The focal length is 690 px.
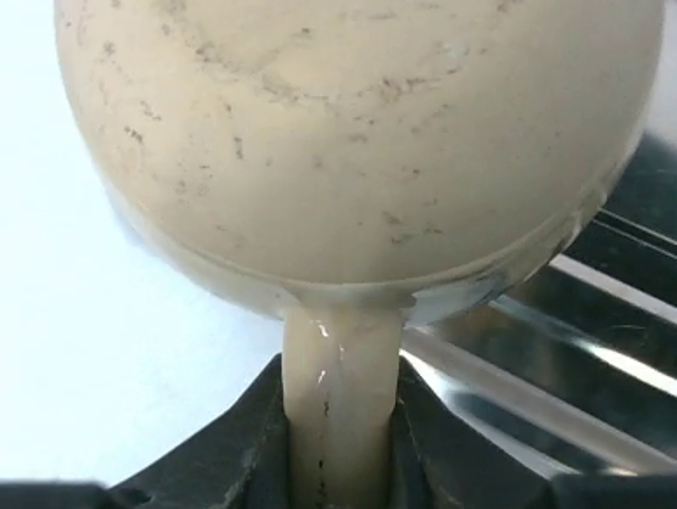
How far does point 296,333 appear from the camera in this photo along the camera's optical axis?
10.2 cm

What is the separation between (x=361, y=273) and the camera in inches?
3.58

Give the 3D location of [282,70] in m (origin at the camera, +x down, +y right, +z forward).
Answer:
(-0.022, -0.007, 0.085)

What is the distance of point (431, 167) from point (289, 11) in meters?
0.026

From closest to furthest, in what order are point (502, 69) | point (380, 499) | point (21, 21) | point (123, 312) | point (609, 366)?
point (502, 69)
point (380, 499)
point (609, 366)
point (123, 312)
point (21, 21)

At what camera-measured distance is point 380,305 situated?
9.9cm

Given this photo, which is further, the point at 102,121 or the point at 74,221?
the point at 74,221

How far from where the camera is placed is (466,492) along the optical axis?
7.3cm

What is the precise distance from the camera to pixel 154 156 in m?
0.089

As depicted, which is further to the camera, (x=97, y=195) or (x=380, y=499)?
(x=97, y=195)

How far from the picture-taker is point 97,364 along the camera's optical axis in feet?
0.935

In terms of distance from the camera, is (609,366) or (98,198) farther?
(98,198)

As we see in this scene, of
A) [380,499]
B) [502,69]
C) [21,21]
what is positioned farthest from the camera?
[21,21]

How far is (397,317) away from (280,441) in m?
0.025

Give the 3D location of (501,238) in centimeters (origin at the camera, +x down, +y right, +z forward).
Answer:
(-0.2, 2.2, 9.3)

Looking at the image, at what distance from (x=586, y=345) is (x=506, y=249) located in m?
0.164

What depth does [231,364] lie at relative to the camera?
10.70 inches

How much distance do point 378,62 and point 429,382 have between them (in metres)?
0.184

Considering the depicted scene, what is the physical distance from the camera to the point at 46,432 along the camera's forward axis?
0.286m

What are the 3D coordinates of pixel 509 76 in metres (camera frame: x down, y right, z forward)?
(-0.022, 0.021, 0.084)

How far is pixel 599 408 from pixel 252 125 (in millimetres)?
196

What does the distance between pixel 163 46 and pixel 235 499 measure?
0.183 feet

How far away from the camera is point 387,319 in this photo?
101 millimetres
